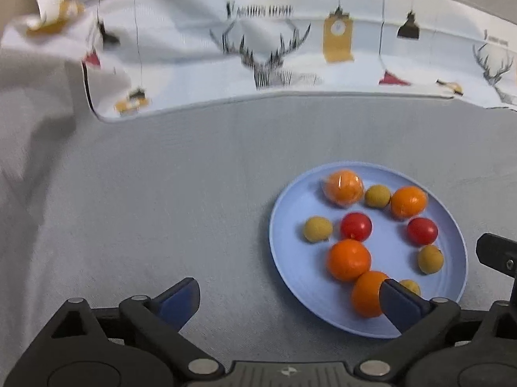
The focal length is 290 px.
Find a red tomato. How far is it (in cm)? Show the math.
Position in the image: (356, 226)
Edges: (340, 223), (372, 229)
Size in the image = √((372 - 340)² + (229 - 223)²) = 33 px
True size ≈ 3.1 cm
Depth = focal length · true size / size in the image = 290 · 3.1 / 33 = 27.2 cm
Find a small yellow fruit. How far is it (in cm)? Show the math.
Position in the image: (317, 229)
Edges: (302, 231), (332, 225)
Size in the image = √((332 - 302)² + (231 - 225)²) = 31 px
True size ≈ 2.8 cm
Depth = focal length · true size / size in the image = 290 · 2.8 / 31 = 26.2 cm
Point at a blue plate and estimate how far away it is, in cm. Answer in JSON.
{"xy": [299, 261], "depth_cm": 26.3}
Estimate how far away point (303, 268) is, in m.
0.259
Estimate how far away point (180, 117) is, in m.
0.388
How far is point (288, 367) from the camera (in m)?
0.061
